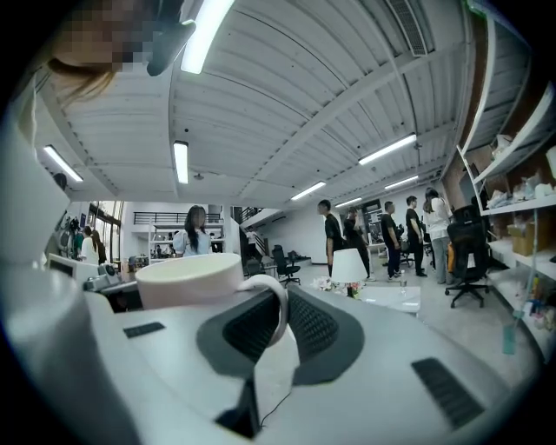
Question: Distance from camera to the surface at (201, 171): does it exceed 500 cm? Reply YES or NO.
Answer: NO

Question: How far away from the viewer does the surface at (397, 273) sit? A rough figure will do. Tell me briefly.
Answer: The estimated depth of the surface at (397, 273) from the camera is 229 cm.

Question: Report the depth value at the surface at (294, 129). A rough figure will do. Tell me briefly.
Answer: The depth of the surface at (294, 129) is 201 cm.

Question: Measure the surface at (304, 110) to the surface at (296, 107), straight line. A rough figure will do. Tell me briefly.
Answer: Going straight from the surface at (304, 110) to the surface at (296, 107) covers 14 cm.

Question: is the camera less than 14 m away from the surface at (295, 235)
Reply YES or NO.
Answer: YES

